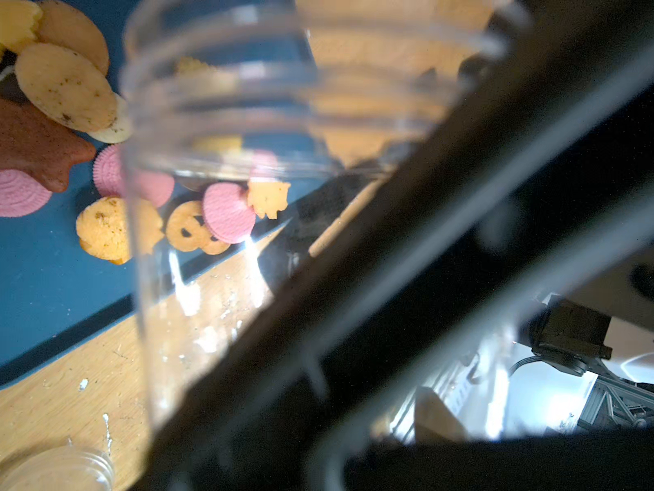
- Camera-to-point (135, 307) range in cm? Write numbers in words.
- twenty centimetres
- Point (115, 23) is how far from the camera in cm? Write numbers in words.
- seventeen centimetres
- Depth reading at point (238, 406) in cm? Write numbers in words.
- five centimetres
